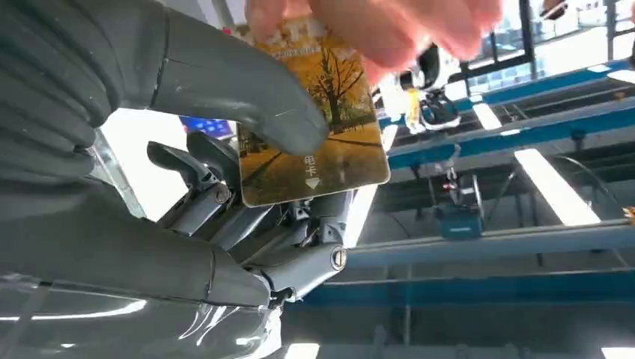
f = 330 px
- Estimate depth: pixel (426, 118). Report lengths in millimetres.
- 1981 millimetres.
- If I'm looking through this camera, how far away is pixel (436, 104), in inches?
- 76.9 inches.
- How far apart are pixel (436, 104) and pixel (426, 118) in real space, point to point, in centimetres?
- 10.2 centimetres.
